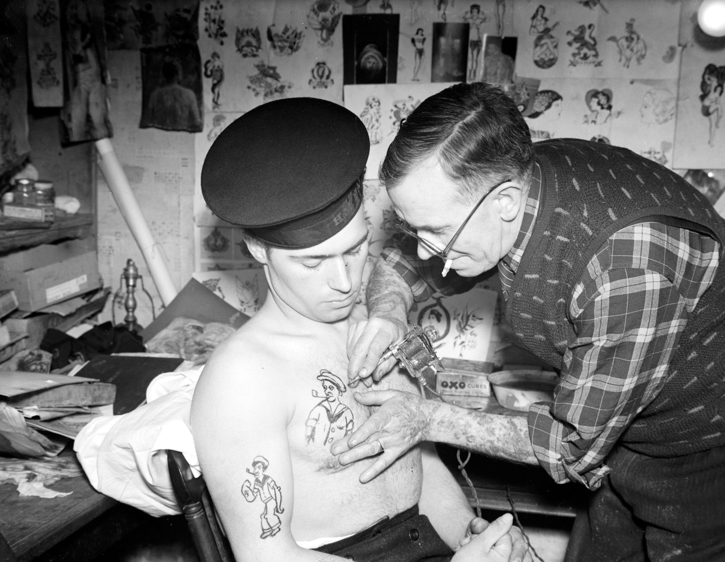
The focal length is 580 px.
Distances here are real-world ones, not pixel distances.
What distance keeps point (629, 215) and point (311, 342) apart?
0.76 meters

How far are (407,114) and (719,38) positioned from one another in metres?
1.12

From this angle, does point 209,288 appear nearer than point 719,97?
No

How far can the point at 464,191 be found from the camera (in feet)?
4.17

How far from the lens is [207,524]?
48.0 inches

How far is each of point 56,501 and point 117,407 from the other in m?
0.40

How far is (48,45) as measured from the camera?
7.17 ft

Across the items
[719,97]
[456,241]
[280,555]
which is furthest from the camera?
[719,97]

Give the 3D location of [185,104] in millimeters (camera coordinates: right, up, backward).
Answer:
(-728, 724, -2381)

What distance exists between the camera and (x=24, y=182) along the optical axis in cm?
209

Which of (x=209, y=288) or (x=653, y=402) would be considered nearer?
(x=653, y=402)

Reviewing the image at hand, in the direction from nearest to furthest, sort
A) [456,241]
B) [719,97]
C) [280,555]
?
1. [280,555]
2. [456,241]
3. [719,97]

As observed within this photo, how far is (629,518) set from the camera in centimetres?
177

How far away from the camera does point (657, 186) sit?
127 centimetres

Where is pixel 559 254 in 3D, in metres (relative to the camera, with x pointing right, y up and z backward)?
(0.44, 0.06, -1.29)

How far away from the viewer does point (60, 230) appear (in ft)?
7.52

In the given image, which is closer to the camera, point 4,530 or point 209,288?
point 4,530

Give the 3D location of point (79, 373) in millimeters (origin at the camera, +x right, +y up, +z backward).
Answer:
(-975, -319, -1998)

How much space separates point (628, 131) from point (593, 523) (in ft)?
4.57

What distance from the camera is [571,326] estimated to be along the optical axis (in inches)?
52.8

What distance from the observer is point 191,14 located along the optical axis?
7.60ft

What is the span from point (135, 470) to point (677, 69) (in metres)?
2.19

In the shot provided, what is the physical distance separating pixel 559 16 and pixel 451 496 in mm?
1704
